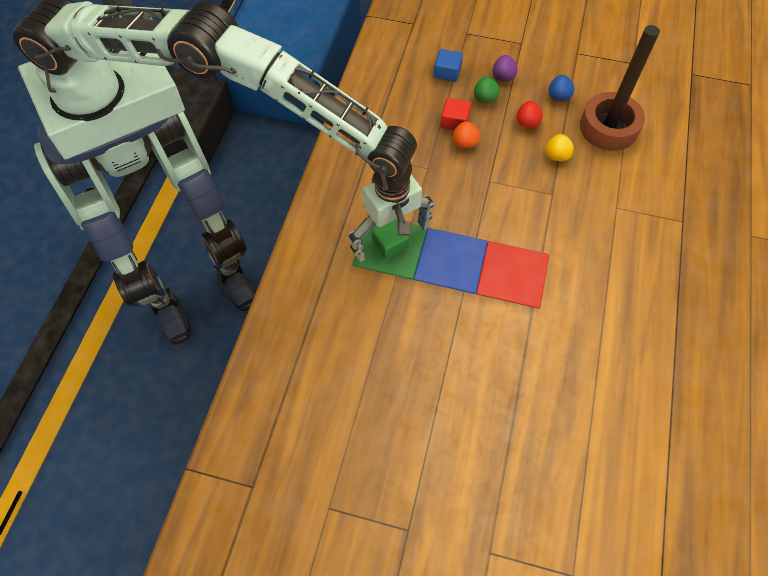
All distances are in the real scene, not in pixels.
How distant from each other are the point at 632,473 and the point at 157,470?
56.63 inches

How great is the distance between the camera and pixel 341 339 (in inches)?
49.75

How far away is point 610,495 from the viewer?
44.34 inches

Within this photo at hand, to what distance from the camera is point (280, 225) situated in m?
2.41

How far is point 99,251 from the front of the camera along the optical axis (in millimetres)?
1633

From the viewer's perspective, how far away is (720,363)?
48.75 inches

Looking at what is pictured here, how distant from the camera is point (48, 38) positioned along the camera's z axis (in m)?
1.14

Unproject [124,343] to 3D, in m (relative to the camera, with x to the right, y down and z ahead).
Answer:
(-0.877, 0.188, 2.191)

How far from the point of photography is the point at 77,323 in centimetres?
222.6

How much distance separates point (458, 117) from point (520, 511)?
0.85m

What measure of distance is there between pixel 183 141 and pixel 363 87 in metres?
1.06

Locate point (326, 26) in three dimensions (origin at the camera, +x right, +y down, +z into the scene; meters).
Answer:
(-0.223, -1.013, 2.512)

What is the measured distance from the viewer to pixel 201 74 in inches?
41.45

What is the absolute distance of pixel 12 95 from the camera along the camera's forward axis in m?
2.71

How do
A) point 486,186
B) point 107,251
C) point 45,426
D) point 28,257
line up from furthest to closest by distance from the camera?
point 28,257 > point 45,426 > point 107,251 > point 486,186

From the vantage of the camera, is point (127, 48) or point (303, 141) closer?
point (127, 48)

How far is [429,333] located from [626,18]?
1.04m

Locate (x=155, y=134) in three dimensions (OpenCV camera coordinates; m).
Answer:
(-0.553, -0.372, 1.569)

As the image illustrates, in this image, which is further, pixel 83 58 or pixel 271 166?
pixel 271 166

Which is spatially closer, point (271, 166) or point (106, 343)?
point (106, 343)

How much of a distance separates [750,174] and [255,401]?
1178mm

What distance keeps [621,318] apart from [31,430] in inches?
71.14

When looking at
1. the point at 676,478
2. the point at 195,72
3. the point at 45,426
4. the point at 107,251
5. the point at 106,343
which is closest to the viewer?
the point at 195,72
